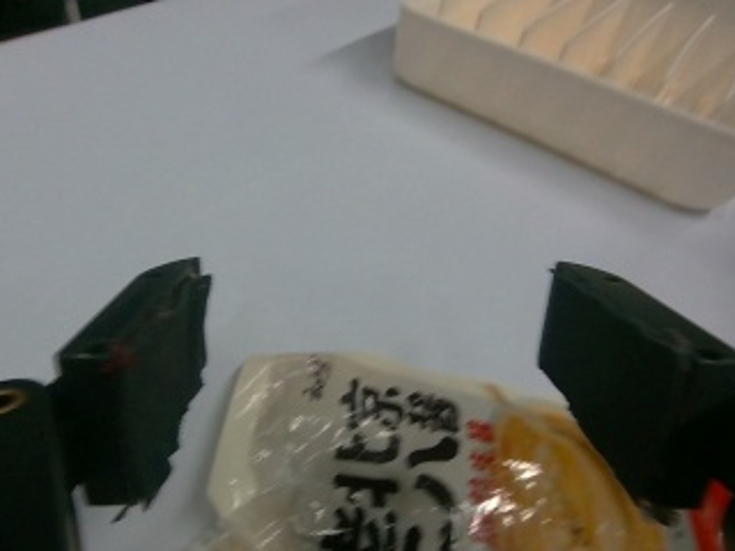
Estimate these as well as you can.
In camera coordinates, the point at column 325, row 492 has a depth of 134 millimeters.
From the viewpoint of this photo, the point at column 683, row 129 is 254 millimeters away.
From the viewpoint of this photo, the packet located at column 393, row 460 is 140 millimeters away.
